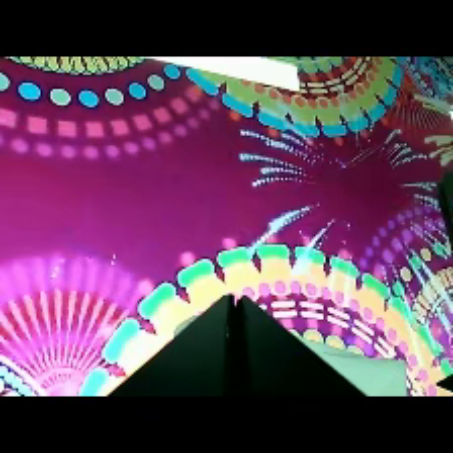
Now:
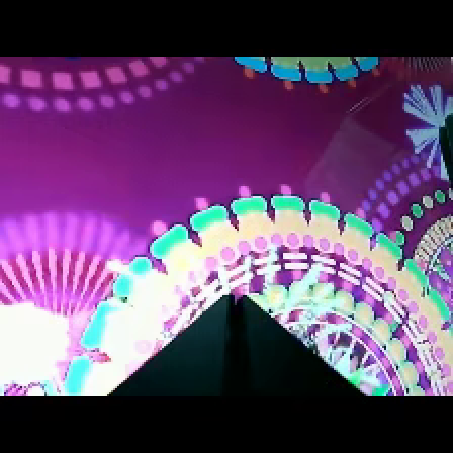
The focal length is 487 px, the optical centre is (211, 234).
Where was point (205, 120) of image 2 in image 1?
[212, 170]
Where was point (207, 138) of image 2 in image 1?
[214, 187]
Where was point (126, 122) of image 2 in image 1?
[138, 170]
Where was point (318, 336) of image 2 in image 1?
hidden
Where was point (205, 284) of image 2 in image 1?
hidden
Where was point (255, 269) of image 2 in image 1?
hidden
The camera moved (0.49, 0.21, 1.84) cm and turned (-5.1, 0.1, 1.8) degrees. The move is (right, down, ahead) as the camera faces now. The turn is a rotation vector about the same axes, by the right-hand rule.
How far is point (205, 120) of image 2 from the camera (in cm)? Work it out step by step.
In image 1: (212, 170)
Lens distortion: small
Corrected for the turn = (212, 170) rotated by (5.1, -0.1, -1.8) degrees = (208, 125)
Disparity in y = 125 − 120 = 5 px, too small to triangulate
Depth ≈ 62.0 cm
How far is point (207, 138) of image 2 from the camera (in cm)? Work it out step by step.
In image 1: (214, 187)
Lens distortion: small
Corrected for the turn = (214, 187) rotated by (5.1, -0.1, -1.8) degrees = (211, 143)
Disparity in y = 143 − 138 = 5 px, too small to triangulate
Depth ≈ 61.3 cm
